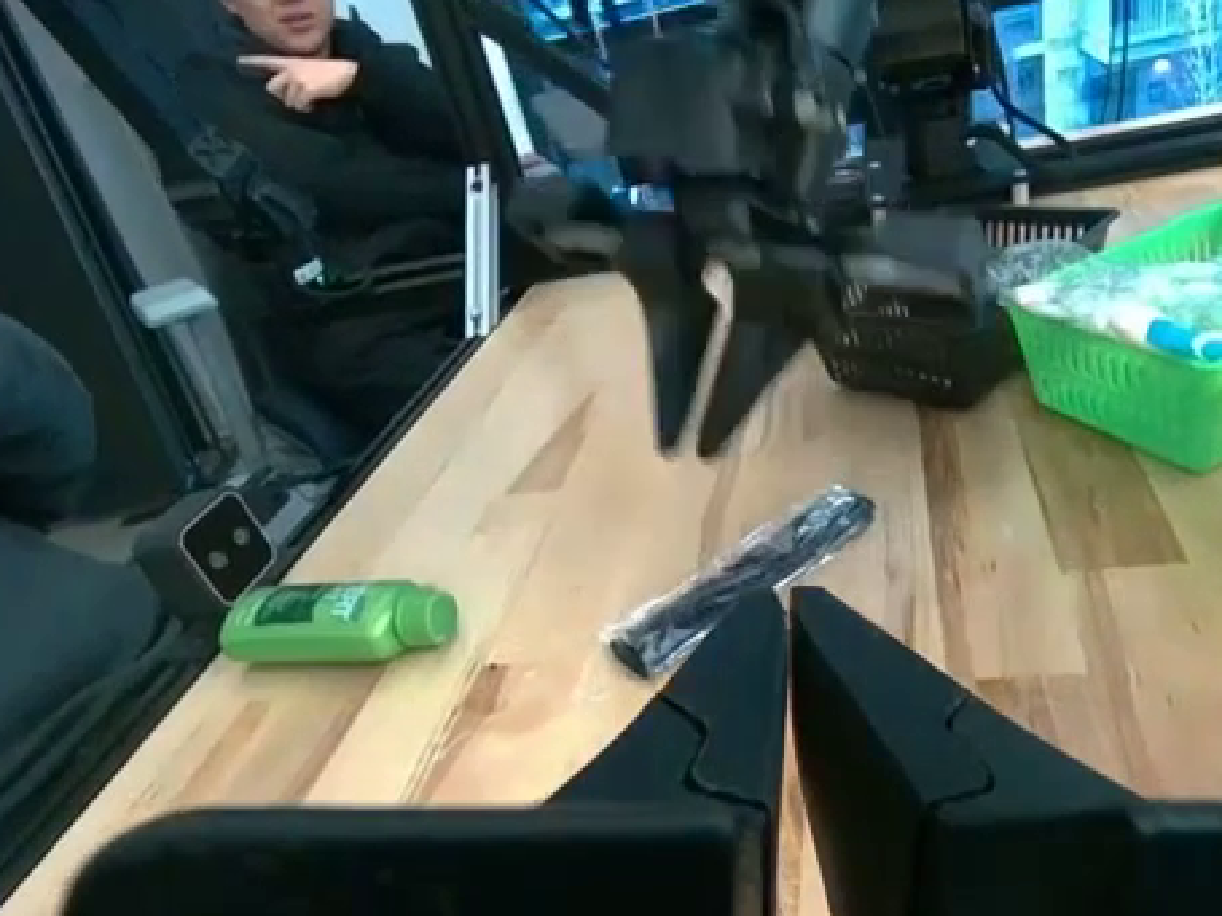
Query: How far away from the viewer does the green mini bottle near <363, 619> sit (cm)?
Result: Roughly 34.9 cm
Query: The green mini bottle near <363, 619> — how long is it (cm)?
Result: Roughly 9.9 cm
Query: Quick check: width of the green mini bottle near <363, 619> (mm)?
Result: Roughly 32 mm
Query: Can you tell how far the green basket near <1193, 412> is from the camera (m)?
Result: Roughly 0.331 m
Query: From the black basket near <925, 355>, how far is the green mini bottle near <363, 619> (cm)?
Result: Roughly 27.9 cm
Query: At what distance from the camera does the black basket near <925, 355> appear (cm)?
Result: Roughly 42.5 cm
